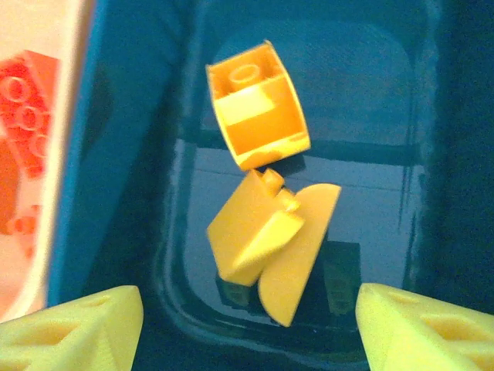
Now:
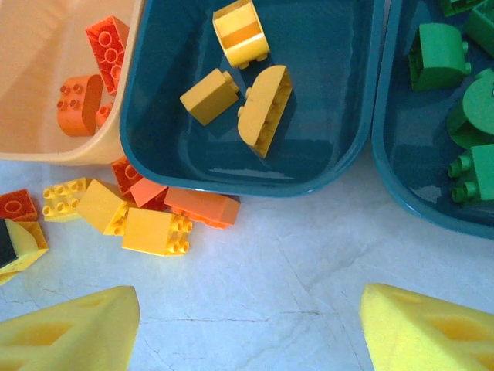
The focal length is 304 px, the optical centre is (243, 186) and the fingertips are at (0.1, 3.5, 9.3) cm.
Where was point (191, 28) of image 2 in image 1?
[165, 79]
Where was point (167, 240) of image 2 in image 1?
out of view
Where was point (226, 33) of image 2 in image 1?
[235, 121]
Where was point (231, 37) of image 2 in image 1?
[247, 133]
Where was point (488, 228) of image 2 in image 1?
out of view
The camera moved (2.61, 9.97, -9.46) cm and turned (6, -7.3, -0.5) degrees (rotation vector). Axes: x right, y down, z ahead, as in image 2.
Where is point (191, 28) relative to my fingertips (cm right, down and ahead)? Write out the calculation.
Same point in image 1: (165, 79)
Lens distortion: small
Corrected for the turn = (165, 79) rotated by (-6, 7.3, 0.5) degrees = (208, 115)
Parallax in y = 115 - 28 = 87 px
Pixels from centre = 115 - 186 = -71 px
Depth = (focal length * move down - pixels from centre * move ahead) / parallax = (304 * 9.97 - (-71) * (-9.46)) / 87 = (3030.88 - 671.66) / 87 = 2359.22 / 87 = 27.1 cm
Right of the camera = (x - centre x) * depth / focal length = (191 - 243) * 27.1 / 304 = -4.6 cm
Down from the camera = (y - centre y) * depth / focal length = (28 - 186) * 27.1 / 304 = -14.1 cm
From the fingertips = (right, down, depth) - fingertips = (-4.6, -14.1, 27.1) - (0.1, 3.5, 9.3) = (-4.7, -17.6, 17.8) cm
Is that point where the fingertips would close? no
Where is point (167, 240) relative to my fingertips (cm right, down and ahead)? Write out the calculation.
Same point in image 1: out of view, so can't triangulate
Estimated depth ≈ 22.2 cm
Right of the camera = (x - centre x) * depth / focal length = (167 - 243) * 22.2 / 304 = -5.5 cm
Down from the camera = (y - centre y) * depth / focal length = (240 - 186) * 22.2 / 304 = 3.9 cm
From the fingertips = (right, down, depth) - fingertips = (-5.5, 3.9, 22.2) - (0.1, 3.5, 9.3) = (-5.6, 0.4, 12.9) cm
Is that point where the fingertips would close? no
